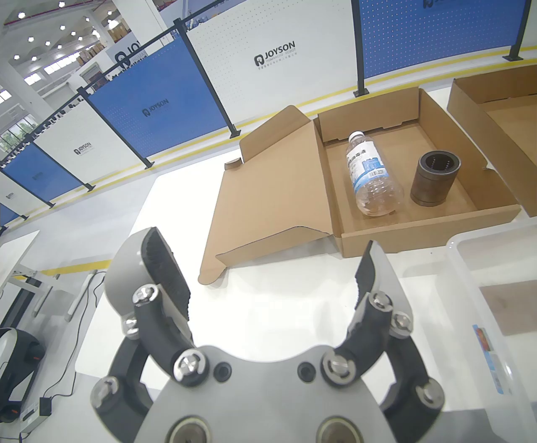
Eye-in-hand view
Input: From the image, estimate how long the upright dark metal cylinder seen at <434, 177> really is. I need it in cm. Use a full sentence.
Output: At its longest, the upright dark metal cylinder seen at <434, 177> measures roughly 8 centimetres.
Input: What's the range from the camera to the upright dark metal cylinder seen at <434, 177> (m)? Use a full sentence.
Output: The distance between the lens and the upright dark metal cylinder seen at <434, 177> is 0.26 metres.
